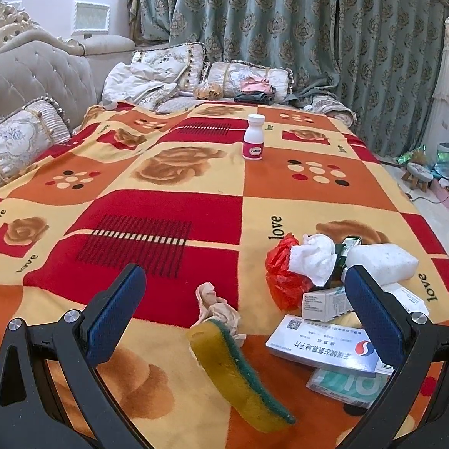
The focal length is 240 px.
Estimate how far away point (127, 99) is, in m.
1.247
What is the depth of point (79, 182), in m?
0.522
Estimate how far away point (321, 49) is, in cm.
164.0
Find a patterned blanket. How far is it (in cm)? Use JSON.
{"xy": [171, 201], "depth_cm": 40.5}
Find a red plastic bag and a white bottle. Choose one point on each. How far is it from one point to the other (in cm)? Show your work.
Red plastic bag: at (281, 274), depth ≈ 23.9 cm
White bottle: at (254, 137), depth ≈ 54.8 cm
Offset across the image ≈ 23.1 cm
Depth offset = 54.8 − 23.9 = 30.9 cm
Total distance = √(offset across the image² + depth offset²) = √(23.1² + 30.9²) = 38.6 cm
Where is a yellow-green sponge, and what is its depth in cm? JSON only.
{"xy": [237, 366], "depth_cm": 12.4}
